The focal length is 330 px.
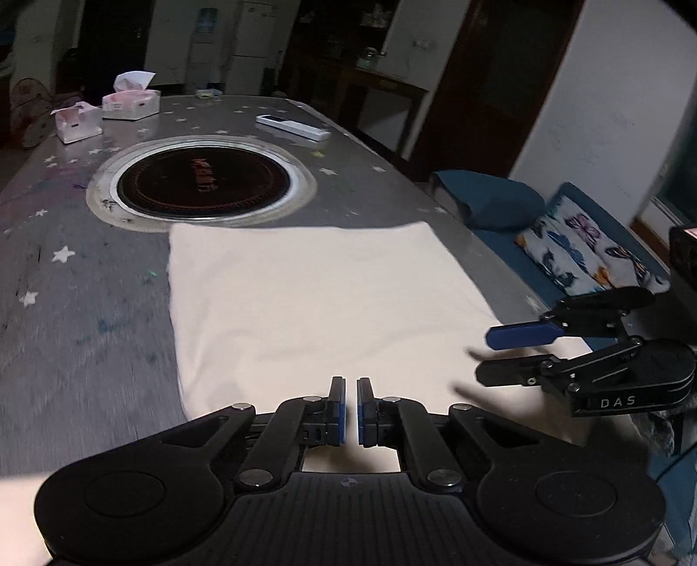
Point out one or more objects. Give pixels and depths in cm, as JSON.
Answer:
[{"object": "butterfly cushion", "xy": [584, 248], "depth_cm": 119.0}, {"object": "round black hob", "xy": [202, 183], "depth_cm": 35.6}, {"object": "grey starred table", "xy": [87, 330], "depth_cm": 17.2}, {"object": "cream shirt", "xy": [314, 300], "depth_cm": 24.8}, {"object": "white remote", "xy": [292, 127], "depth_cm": 56.0}]

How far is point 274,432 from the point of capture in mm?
81

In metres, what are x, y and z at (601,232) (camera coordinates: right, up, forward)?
(1.198, 0.351, 1.175)

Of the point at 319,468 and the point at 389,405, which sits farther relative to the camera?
the point at 319,468

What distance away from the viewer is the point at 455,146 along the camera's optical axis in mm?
2098

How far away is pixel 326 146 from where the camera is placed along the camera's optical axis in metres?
0.56

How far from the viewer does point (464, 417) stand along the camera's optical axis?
0.287 feet

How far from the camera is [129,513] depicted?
1.50 inches

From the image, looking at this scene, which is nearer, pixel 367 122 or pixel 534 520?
pixel 534 520

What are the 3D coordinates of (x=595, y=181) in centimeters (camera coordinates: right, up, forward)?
(131.2, 66.9, 127.1)

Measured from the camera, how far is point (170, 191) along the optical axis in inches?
12.84

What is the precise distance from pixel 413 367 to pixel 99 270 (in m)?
0.27

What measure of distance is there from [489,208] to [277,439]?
126.9cm

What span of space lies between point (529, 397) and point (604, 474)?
0.21 metres

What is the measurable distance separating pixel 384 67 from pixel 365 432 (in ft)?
9.87

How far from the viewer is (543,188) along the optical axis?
5.077 feet

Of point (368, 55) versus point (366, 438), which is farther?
point (368, 55)

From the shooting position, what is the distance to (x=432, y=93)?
200.5 centimetres
